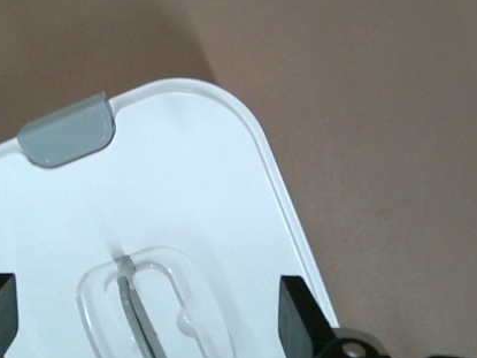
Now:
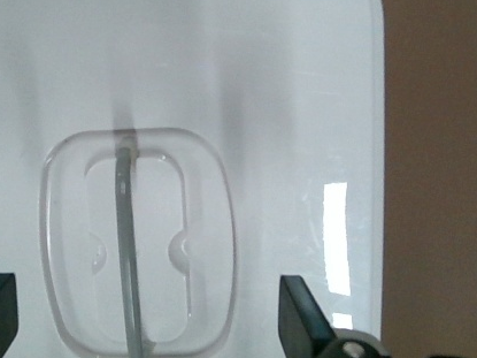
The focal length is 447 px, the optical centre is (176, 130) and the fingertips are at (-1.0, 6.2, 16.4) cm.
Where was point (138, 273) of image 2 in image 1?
[162, 345]
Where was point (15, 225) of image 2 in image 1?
[71, 337]
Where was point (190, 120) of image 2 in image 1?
[159, 239]
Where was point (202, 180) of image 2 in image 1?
[183, 271]
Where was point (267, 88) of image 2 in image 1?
[202, 204]
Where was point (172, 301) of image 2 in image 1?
[192, 356]
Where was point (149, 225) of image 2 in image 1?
[158, 312]
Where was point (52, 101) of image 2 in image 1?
[67, 254]
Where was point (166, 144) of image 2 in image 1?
[151, 256]
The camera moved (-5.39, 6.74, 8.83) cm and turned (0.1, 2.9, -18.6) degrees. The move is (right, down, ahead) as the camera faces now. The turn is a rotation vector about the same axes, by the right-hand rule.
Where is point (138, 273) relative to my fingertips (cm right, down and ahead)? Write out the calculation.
Same point in image 1: (162, 345)
Lens distortion: small
With the camera's turn undone = (162, 345) rotated by (-0.1, -2.9, 18.6) degrees = (71, 328)
Disparity in x = 71 - 138 = -67 px
Pixels from centre = 71 - 176 = -105 px
Depth = (focal length * move right - pixels from centre * move ahead) / disparity = (447 * (-5.39) - (-105) * 8.83) / (-67) = (-2409.33 - (-927.15)) / (-67) = -1482.18 / (-67) = 22.1 cm
Right of the camera = (x - centre x) * depth / focal length = (138 - 176) * 22.1 / 447 = -1.9 cm
Down from the camera = (y - centre y) * depth / focal length = (273 - 130) * 22.1 / 447 = 7.1 cm
Offset = (right, down, depth) - fingertips = (-1.9, 7.1, 22.1) - (-1.0, 6.2, 16.4) = (-0.9, 0.9, 5.7) cm
Between the fingers? no
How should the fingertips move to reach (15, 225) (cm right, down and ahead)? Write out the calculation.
Same point in image 1: (71, 337)
Lens distortion: small
With the camera's turn undone = (71, 337) rotated by (-0.1, -2.9, 18.6) degrees = (-15, 293)
Disparity in y = 293 - 225 = 68 px
Pixels from centre = 293 - 130 = 163 px
Depth = (focal length * move down - pixels from centre * move ahead) / disparity = (447 * 6.74 - 163 * 8.83) / 68 = (3012.78 - 1439.29) / 68 = 1573.49 / 68 = 23.1 cm
Right of the camera = (x - centre x) * depth / focal length = (15 - 176) * 23.1 / 447 = -8.3 cm
Down from the camera = (y - centre y) * depth / focal length = (225 - 130) * 23.1 / 447 = 4.9 cm
Offset = (right, down, depth) - fingertips = (-8.3, 4.9, 23.1) - (-1.0, 6.2, 16.4) = (-7.3, -1.3, 6.7) cm
Between the fingers? no
